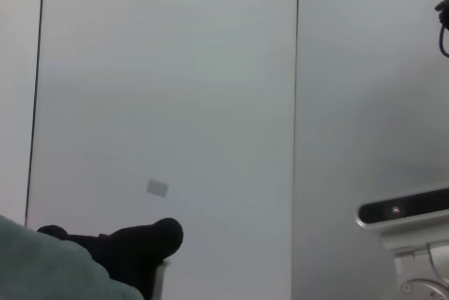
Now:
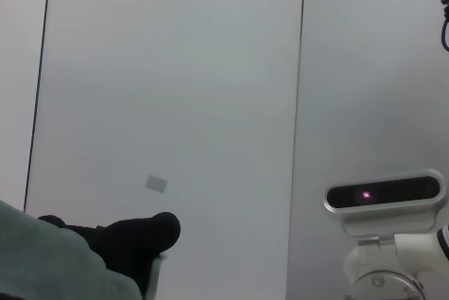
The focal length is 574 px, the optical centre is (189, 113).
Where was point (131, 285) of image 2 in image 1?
[135, 294]
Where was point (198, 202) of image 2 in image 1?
[199, 204]
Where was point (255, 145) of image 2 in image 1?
[255, 146]
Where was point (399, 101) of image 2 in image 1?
[397, 96]
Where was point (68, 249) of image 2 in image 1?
[71, 262]
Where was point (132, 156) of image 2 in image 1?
[132, 161]
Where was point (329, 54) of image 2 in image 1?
[325, 51]
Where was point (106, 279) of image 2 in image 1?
[110, 290]
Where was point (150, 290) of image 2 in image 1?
[155, 297]
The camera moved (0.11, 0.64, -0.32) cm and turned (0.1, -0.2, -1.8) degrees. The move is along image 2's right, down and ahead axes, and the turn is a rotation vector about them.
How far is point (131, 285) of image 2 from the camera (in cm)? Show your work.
In image 1: (135, 294)
Lens distortion: small
With the camera's turn undone = (135, 294) rotated by (-0.1, 0.2, 1.8) degrees = (131, 293)
Disparity in y = 293 - 285 = 8 px, too small to triangulate
Depth ~ 43.2 cm
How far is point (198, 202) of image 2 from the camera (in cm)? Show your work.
In image 1: (199, 204)
Lens distortion: small
With the camera's turn undone = (199, 204) rotated by (-0.1, 0.2, 1.8) degrees = (198, 205)
Disparity in y = 205 - 202 = 3 px, too small to triangulate
Depth ~ 89.2 cm
